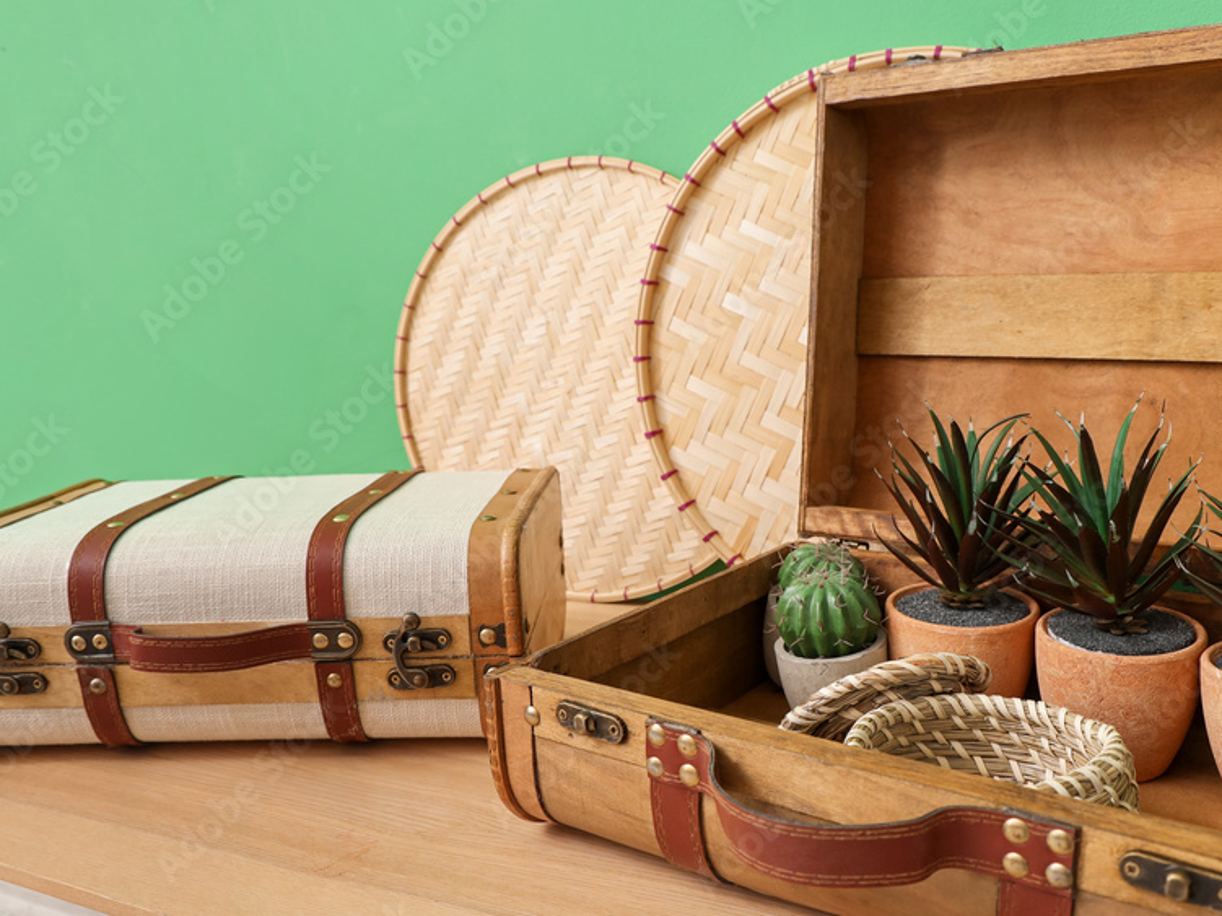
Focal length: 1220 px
farthest of the leather strap near x=877, y=851 and the round woven tray near x=737, y=316: the round woven tray
the metal latch near x=1183, y=882 distance from lens: 16.9 inches
which farther the spot at pixel x=593, y=173 vs the closed vintage suitcase near x=238, y=606: the spot at pixel x=593, y=173
the spot at pixel x=656, y=824 depth value: 22.0 inches
the metal latch near x=1183, y=882 to the leather strap near x=877, y=851 straight line: 4.2 inches
the spot at pixel x=624, y=362 observed depth: 37.2 inches
the spot at pixel x=441, y=371 z distance from camera: 40.2 inches
